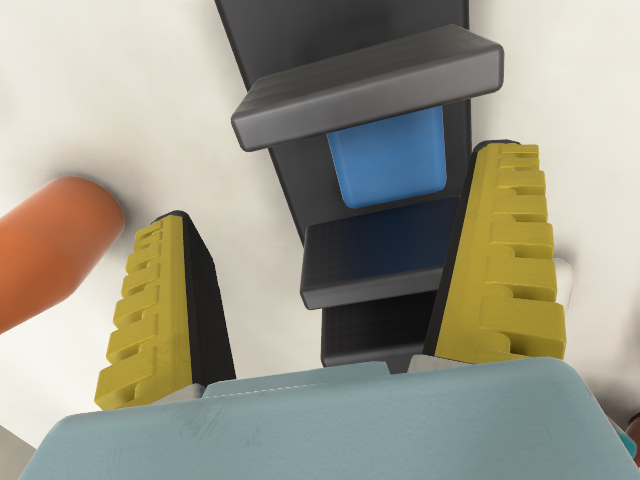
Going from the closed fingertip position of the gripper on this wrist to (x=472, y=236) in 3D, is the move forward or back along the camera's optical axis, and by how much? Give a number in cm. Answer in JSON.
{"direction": "back", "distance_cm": 5.5}

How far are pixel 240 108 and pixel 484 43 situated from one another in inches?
3.05

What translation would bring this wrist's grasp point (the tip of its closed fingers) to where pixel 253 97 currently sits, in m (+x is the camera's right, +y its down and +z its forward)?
(-0.027, -0.040, -0.010)

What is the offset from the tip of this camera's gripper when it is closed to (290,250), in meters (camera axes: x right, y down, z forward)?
(-0.030, 0.020, 0.190)

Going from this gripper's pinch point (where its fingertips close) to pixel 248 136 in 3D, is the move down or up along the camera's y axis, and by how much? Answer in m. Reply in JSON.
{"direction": "up", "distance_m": 0.023}

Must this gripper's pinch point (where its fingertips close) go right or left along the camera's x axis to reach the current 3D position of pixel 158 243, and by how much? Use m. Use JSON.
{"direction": "left", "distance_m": 0.057}

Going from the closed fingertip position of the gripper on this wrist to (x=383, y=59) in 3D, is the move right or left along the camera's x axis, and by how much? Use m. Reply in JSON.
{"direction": "right", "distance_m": 0.019}

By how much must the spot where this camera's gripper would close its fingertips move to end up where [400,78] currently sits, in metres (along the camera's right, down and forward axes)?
(0.021, -0.037, -0.031)

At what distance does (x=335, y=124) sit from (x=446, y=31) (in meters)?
0.060

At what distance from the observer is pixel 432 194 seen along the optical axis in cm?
23.3

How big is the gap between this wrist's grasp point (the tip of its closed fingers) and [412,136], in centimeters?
5.6

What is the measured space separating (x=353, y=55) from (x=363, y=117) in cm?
4.4

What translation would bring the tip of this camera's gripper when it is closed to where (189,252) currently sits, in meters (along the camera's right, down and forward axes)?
(-0.045, 0.015, -0.023)

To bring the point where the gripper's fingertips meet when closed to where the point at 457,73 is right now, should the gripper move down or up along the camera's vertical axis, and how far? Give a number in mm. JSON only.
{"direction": "up", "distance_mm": 38}

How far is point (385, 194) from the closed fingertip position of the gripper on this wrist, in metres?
0.050

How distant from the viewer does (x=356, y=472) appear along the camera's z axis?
0.041m

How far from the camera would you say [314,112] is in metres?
0.116

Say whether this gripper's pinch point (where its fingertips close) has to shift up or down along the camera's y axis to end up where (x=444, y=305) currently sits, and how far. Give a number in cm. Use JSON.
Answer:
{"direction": "down", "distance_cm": 2.4}

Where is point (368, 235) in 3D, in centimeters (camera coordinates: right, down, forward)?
(2.4, -0.2, 18.3)

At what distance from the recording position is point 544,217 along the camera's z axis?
84 millimetres
